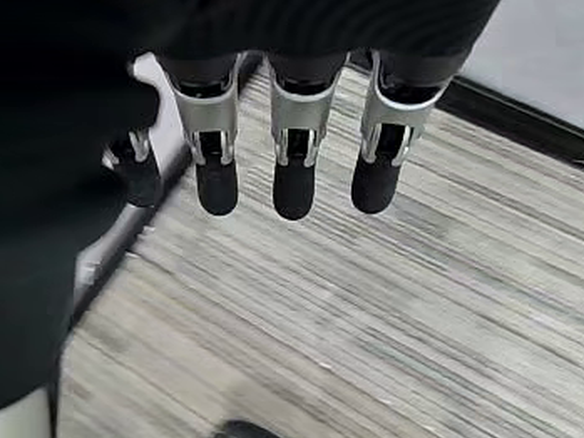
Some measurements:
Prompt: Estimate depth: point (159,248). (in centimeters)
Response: 69.6 cm

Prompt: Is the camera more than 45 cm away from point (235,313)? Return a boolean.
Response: true

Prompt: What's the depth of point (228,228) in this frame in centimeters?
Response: 70.3 cm

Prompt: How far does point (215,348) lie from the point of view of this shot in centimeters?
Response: 63.7 cm

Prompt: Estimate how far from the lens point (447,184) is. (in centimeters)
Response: 70.9 cm

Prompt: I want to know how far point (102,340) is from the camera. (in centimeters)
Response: 64.8 cm

